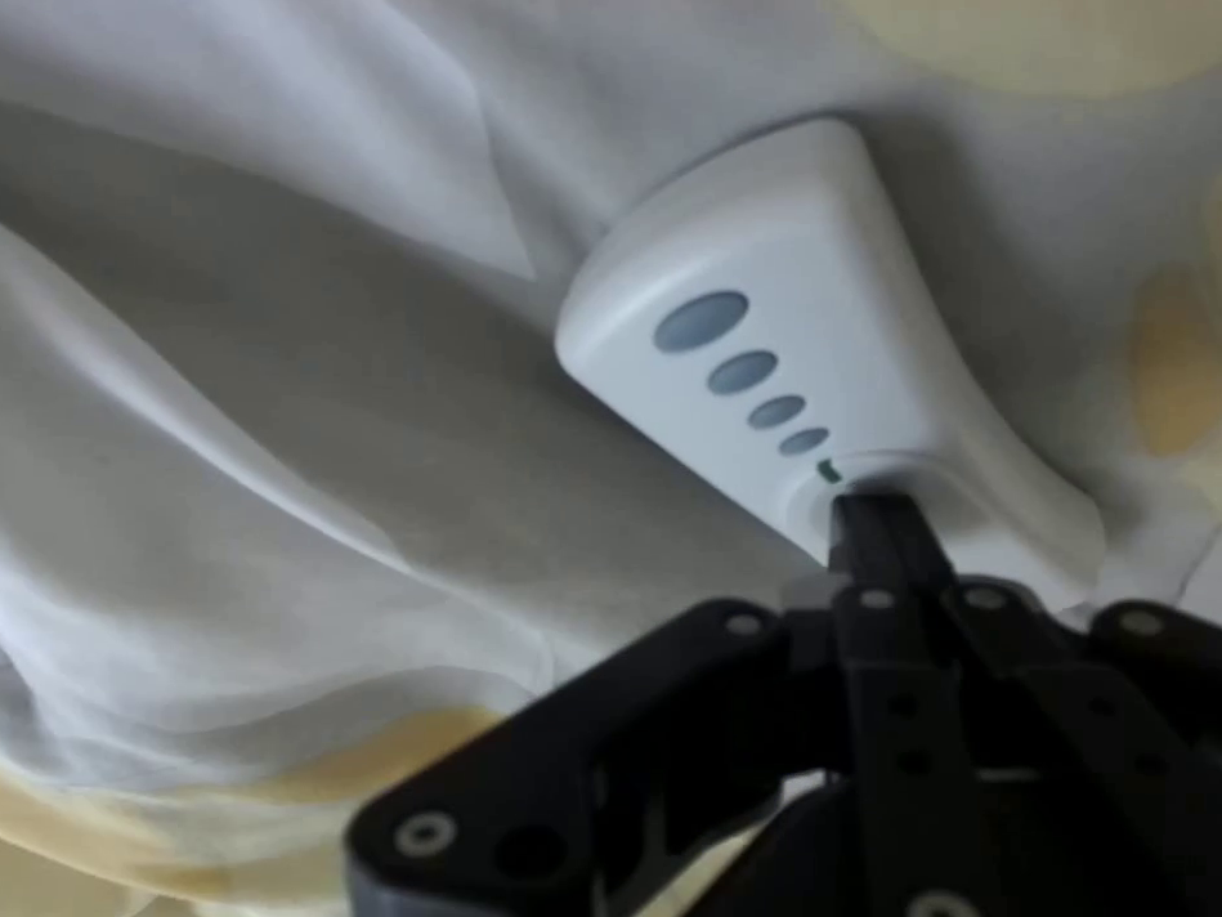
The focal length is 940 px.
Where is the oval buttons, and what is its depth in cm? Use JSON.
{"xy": [742, 371], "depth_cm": 15.5}
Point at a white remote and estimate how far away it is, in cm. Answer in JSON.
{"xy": [859, 362], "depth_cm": 15.3}
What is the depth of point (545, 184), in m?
0.156
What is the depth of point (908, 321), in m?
0.151
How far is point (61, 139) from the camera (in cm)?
14.7
